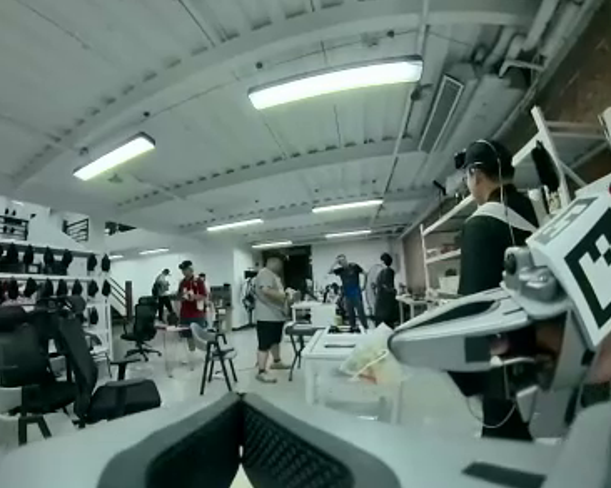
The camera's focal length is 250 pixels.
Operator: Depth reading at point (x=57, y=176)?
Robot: 7.8 feet
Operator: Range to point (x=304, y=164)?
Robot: 10.8 feet
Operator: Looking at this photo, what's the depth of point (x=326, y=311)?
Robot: 9.8 feet
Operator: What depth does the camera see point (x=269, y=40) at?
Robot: 4.7 feet
